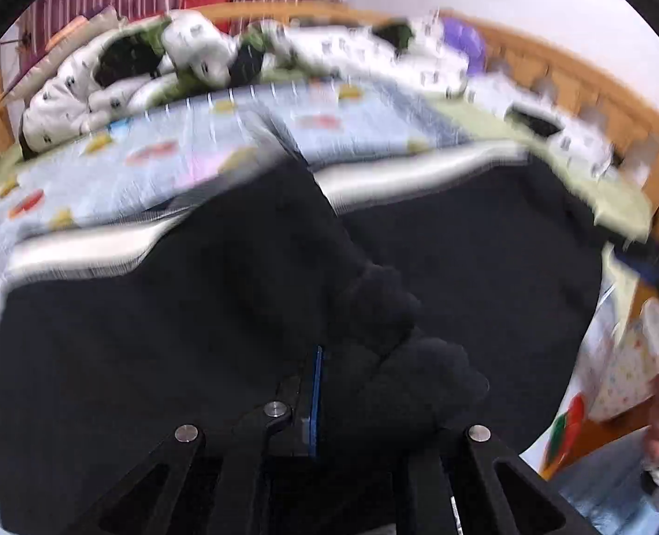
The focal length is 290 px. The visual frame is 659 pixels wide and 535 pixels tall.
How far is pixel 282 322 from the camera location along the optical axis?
14.7 centimetres

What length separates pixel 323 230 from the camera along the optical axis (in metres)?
0.178

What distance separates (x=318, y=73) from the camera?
0.608 m

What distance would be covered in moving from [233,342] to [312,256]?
0.221 feet

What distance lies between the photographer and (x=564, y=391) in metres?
0.141

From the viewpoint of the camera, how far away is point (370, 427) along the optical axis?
0.071m

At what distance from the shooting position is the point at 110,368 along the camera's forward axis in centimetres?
11.9

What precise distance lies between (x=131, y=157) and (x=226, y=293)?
0.324 meters

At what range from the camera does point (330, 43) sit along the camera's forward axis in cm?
58.7

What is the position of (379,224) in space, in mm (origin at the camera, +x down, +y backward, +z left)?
(-35, -232, -41)

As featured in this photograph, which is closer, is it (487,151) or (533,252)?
(533,252)

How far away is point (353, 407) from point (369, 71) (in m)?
0.765

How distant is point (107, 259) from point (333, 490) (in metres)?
0.198

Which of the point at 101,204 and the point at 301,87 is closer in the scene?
the point at 101,204

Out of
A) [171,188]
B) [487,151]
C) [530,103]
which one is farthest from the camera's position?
[530,103]

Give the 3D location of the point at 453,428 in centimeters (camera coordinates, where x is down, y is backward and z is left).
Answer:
(4.5, -6.6, -3.5)

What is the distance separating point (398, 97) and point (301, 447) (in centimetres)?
61.4

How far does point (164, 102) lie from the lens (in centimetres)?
43.9

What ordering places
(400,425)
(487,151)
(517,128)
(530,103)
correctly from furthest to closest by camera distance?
1. (530,103)
2. (517,128)
3. (487,151)
4. (400,425)

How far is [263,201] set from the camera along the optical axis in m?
0.188

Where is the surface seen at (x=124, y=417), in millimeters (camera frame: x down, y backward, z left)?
(76, -105, 107)

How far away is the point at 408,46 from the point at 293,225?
1.031m

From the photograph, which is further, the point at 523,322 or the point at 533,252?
the point at 533,252
